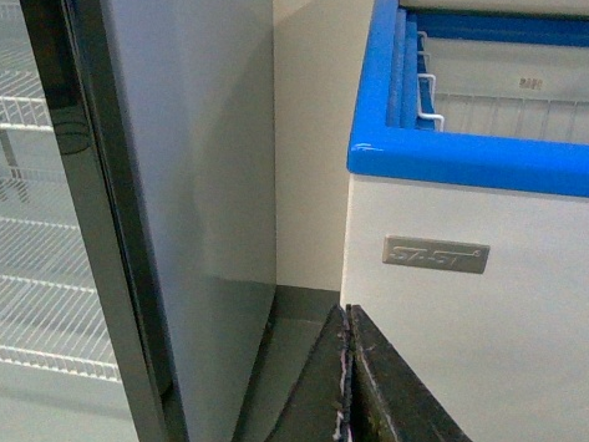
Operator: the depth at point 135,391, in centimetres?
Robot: 51.8 centimeters
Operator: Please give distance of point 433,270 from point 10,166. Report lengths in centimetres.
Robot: 77.5 centimeters
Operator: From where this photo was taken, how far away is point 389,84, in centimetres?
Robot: 35.5 centimeters
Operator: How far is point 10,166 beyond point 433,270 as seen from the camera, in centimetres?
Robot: 50.1 centimeters
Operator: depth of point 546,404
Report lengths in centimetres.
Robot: 39.2 centimeters
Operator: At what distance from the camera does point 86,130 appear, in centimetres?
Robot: 34.9 centimeters
